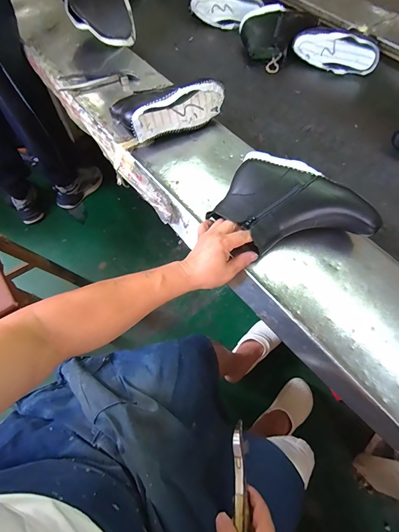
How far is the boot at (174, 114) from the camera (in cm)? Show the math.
Endpoints: (112, 117), (224, 88)
Actual span ≈ 25.9 cm
Span in the image = sqrt((224 - 112)^2 + (117 - 88)^2) = 116 px
Focal length ≈ 280 px
Distance = focal length * actual span / span in the image = 280 * 25.9 / 116 = 62.5 cm
